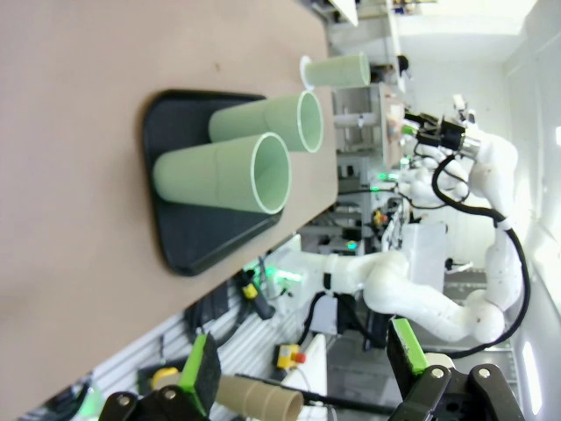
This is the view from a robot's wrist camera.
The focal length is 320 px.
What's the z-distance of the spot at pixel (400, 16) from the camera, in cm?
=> I'd say 295.5 cm.
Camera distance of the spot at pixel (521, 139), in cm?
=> The spot at pixel (521, 139) sits about 364.6 cm away.
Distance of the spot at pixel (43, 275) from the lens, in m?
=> It's roughly 0.255 m from the lens.
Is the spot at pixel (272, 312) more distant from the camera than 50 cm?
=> yes
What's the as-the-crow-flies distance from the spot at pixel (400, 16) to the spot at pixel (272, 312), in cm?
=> Somewhere around 356.0 cm.
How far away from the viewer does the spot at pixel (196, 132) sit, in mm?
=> Close to 451 mm.
